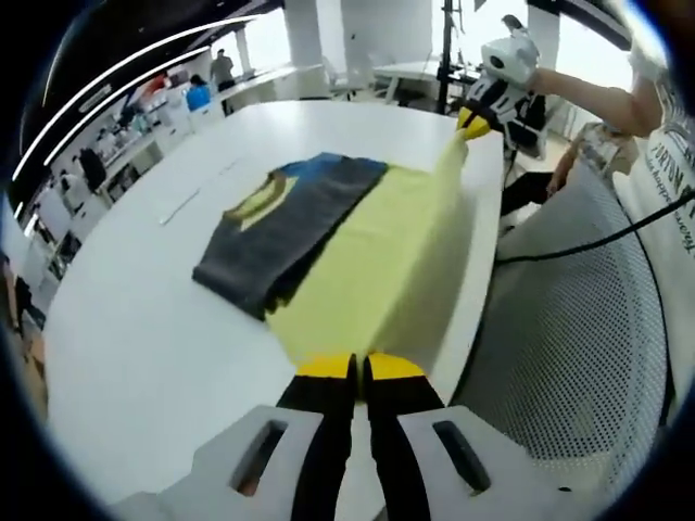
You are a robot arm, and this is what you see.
I want to know how far the garment located at (358, 261) is from the camera. A rough figure will do.

28 cm

I want to know how far the spot at pixel (463, 378) is from the camera. A rough figure will do.

20 cm

I want to know how far the spot at pixel (442, 142) is from the camera. A rough figure will do.

46 cm

I want to know how far the spot at pixel (181, 137) is from the camera. A rough figure will do.

150 cm

I want to know how far the spot at pixel (415, 433) is from the camera. A rough figure will do.

5 cm

I want to know how far the spot at pixel (300, 432) is from the camera. A rough figure will do.

5 cm

